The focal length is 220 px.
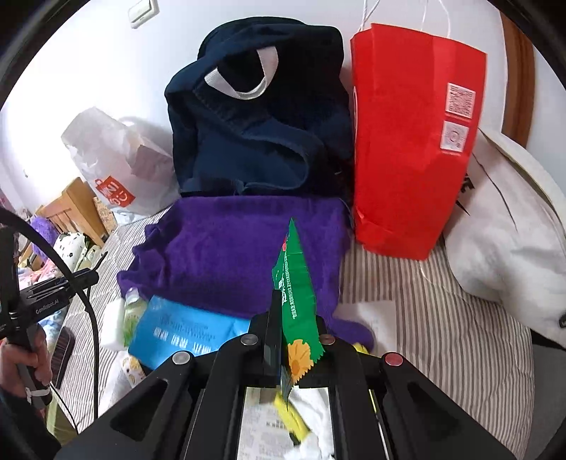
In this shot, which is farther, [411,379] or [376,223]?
[376,223]

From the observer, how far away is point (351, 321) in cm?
23.0

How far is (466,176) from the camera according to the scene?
225 mm

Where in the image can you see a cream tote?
(506,230)

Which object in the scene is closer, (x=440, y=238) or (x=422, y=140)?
(x=422, y=140)

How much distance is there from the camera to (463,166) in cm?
15.2

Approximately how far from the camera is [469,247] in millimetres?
202

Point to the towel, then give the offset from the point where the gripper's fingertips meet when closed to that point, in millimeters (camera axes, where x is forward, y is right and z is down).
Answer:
[241,248], offset (204, -73, -25)

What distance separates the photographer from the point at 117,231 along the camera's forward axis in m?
0.460

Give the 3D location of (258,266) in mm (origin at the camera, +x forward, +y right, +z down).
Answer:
(304, -41, 37)

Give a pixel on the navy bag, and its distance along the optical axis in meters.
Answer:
(258,124), 0.309 meters

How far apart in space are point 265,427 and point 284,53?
45.9cm

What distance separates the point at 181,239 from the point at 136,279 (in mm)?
116

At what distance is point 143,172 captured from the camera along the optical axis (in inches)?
15.09

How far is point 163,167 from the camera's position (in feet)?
1.405

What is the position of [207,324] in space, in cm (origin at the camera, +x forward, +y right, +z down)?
(19.4, -7.9, 8.3)

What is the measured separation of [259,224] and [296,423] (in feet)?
0.968

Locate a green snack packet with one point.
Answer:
(295, 280)

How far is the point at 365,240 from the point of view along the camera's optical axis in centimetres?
27.5

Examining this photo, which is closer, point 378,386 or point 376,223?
point 378,386

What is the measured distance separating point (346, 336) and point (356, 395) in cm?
16.6
